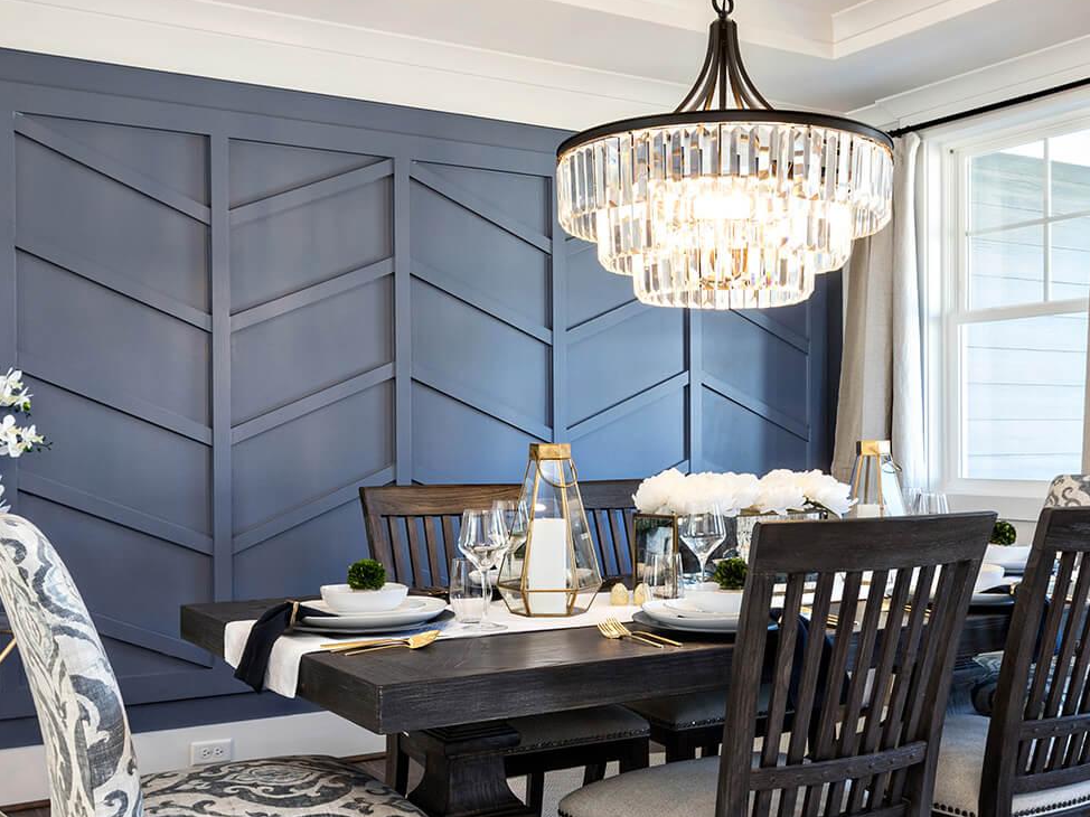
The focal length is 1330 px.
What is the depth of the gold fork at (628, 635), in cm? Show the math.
Endpoints: (596, 623), (677, 646)
True span: about 15.2 cm
Apparent span = sqrt((677 - 596)^2 + (646 - 623)^2) = 84 px
Distance from the camera = focal length * true span / apparent span = 1330 * 15.2 / 84 = 240.7 cm
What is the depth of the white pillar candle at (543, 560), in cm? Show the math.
Endpoints: (549, 517), (544, 615)
True span: about 19.8 cm
Apparent span = sqrt((549 - 544)^2 + (615 - 517)^2) = 98 px
Distance from the camera = focal length * true span / apparent span = 1330 * 19.8 / 98 = 268.7 cm
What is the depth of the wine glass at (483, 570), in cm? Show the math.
Endpoints: (492, 501), (470, 624)
True span: about 24.5 cm
Apparent span = sqrt((492 - 470)^2 + (624 - 501)^2) = 125 px
Distance from the camera = focal length * true span / apparent span = 1330 * 24.5 / 125 = 260.7 cm
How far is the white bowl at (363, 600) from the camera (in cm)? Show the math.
Endpoints: (321, 600), (407, 597)
True span: about 16.1 cm
Apparent span = sqrt((407 - 321)^2 + (600 - 597)^2) = 86 px
Distance from the camera = focal length * true span / apparent span = 1330 * 16.1 / 86 = 249.0 cm
